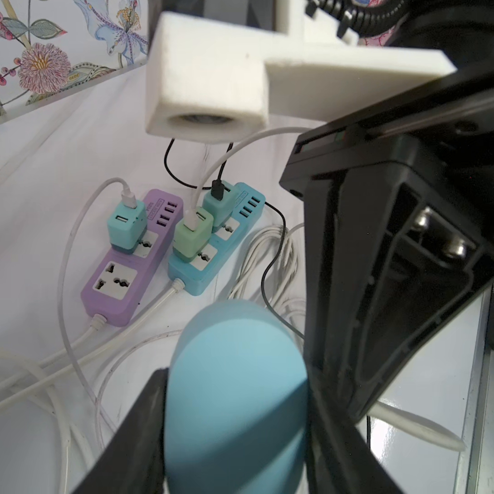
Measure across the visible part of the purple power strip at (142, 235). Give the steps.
True size ≈ 15.7 cm
Edge pixels: (101, 314), (166, 192)
Size in pixels = √((166 - 101)² + (314 - 192)²) = 138 px
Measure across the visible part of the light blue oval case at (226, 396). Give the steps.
True size ≈ 3.6 cm
Edge pixels: (166, 396), (307, 396)
Size in pixels = 307 - 166 = 141 px
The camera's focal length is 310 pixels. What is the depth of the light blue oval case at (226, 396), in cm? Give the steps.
Depth = focal length × true size / size in pixels = 310 × 3.6 / 141 = 7.9 cm
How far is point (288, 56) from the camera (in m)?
0.078
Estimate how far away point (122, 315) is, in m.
0.301
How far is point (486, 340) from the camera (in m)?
0.381
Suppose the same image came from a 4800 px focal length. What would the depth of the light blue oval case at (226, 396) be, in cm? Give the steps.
Depth = focal length × true size / size in pixels = 4800 × 3.6 / 141 = 122.6 cm
